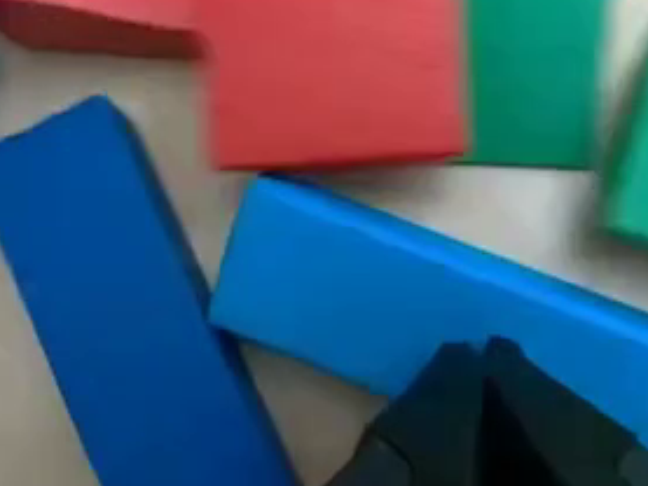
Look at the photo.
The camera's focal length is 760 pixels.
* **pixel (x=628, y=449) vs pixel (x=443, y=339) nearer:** Pixel (x=628, y=449).
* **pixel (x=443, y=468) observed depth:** 6.7 cm.
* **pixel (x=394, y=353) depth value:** 11.2 cm.
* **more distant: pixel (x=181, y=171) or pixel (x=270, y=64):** Pixel (x=181, y=171).
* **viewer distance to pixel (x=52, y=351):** 12.0 cm.
